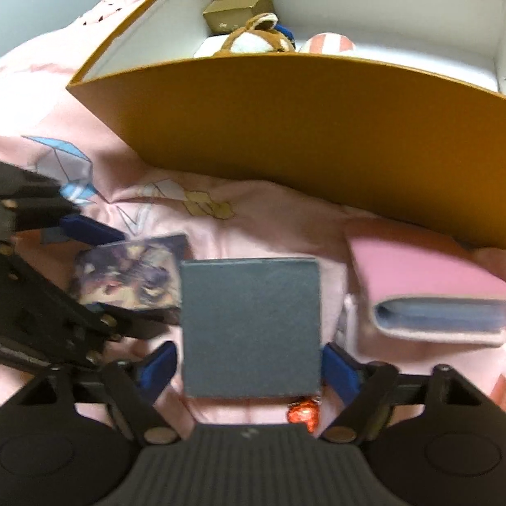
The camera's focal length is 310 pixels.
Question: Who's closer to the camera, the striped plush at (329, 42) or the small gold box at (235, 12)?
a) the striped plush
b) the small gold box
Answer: a

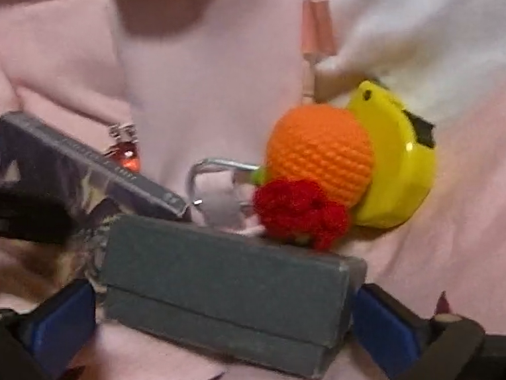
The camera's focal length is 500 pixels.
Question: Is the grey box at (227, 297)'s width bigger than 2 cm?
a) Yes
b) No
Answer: a

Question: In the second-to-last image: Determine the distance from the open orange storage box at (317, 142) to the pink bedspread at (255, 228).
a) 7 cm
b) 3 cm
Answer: a

